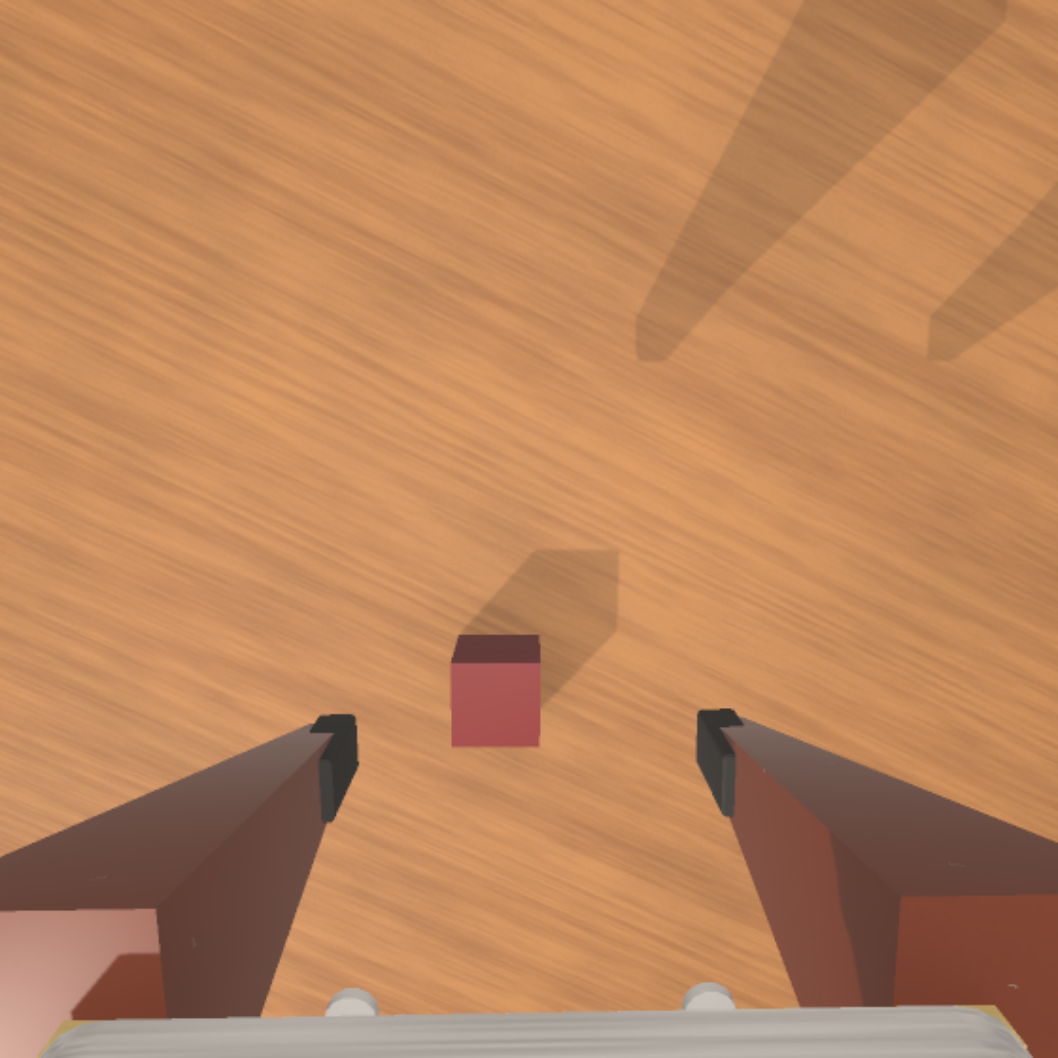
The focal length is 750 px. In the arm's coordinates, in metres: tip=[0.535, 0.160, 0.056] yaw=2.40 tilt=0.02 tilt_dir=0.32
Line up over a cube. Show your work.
Cube: at (495, 692)
Spot straight below the gripper: (527, 627)
Error right in the picture ≈ -0.009 m
Error up in the picture ≈ -0.011 m
Picture right, in the arm's axes = (cos(yaw), sin(yaw)) = (cos(2.40), sin(2.40)) = (-0.737, 0.675)
Picture up, in the arm's axes = (-sin(yaw), cos(yaw)) = (-0.675, -0.737)
Move = error right × picture right + error up × picture up = -0.009 × (-0.737, 0.675) + (-0.011) × (-0.675, -0.737) = (0.014, 0.002) m
New position = tip + move = (0.535, 0.160) + (0.014, 0.002) = (0.549, 0.162) m
Length of the move = √(0.014² + 0.002²) = 0.014 m
Lined up before the move (within 0.02 m)? 0.014 < 0.02, so yes
